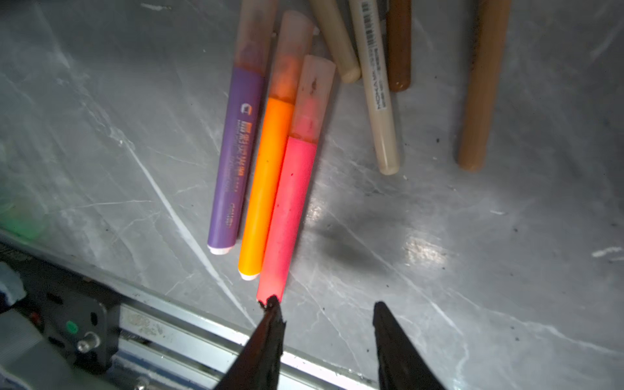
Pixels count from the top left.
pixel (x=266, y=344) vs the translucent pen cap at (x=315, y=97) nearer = pixel (x=266, y=344)
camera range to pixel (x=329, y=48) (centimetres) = 10.4
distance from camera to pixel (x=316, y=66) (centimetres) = 10.2
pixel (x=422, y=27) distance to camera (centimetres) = 10.1
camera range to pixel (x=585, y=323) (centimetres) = 11.7
